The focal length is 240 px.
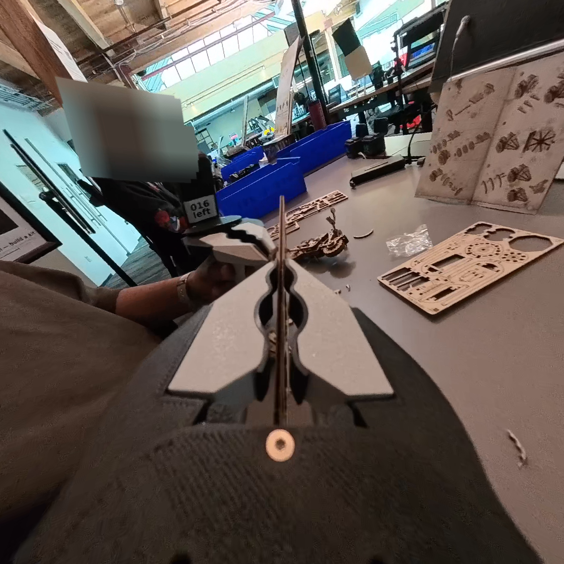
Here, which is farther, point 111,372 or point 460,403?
point 111,372

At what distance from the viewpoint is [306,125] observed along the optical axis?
391.7 cm

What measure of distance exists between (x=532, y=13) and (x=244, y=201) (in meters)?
0.601

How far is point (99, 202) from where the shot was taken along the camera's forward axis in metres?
1.096

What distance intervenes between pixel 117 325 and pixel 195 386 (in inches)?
13.70

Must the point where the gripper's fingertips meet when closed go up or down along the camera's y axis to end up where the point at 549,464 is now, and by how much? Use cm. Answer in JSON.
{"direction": "down", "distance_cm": 12.2}

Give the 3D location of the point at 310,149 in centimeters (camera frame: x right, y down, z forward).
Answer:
(11.2, -52.8, 94.4)

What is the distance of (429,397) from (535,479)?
15.5 centimetres

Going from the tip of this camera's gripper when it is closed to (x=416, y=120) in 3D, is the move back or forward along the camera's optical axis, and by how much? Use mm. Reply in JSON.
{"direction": "forward", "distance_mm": 2279}

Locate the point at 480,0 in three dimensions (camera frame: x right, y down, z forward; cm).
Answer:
(28.0, -39.6, 33.3)

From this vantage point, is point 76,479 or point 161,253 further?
point 161,253

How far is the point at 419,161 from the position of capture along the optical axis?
0.553 metres

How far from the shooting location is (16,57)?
3.567 metres

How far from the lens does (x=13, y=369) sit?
0.212 m

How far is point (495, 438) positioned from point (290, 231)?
48.3cm

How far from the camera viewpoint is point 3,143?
3.422m

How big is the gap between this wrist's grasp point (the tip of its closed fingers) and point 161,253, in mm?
1295

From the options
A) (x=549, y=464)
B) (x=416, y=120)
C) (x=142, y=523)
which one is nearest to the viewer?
(x=142, y=523)

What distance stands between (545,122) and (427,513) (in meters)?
0.429

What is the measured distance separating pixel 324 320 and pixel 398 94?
2.636 m

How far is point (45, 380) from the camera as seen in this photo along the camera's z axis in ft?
0.732

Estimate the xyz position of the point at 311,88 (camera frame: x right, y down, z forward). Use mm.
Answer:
(539, -3540, 4324)

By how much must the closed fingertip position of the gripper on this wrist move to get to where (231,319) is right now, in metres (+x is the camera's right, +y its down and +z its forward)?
(-0.019, 0.028, -0.064)

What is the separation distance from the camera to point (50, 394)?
21.8cm

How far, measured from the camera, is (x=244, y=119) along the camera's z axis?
218.6cm

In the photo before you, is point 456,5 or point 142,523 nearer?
point 142,523

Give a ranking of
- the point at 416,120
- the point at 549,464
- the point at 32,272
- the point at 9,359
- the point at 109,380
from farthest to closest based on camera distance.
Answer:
the point at 416,120 > the point at 32,272 > the point at 109,380 > the point at 9,359 > the point at 549,464
